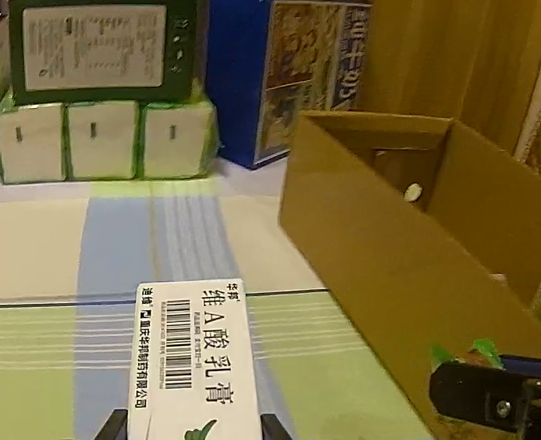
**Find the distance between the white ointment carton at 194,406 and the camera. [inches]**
5.3 inches

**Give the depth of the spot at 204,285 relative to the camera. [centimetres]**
17.5 centimetres

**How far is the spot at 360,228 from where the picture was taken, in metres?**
0.408 metres

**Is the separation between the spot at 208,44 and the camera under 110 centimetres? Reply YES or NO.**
YES

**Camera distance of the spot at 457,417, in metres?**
0.157 metres

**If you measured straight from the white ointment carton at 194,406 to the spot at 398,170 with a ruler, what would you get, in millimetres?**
486 millimetres

